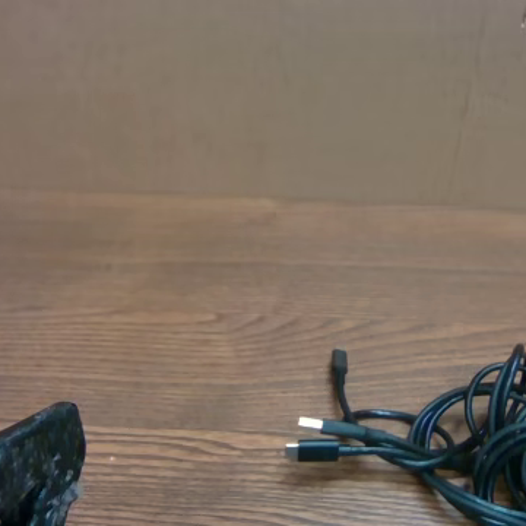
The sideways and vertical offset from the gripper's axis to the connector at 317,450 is 3 millimeters to the left and 130 millimeters down.
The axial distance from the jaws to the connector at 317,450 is 113 millimeters.
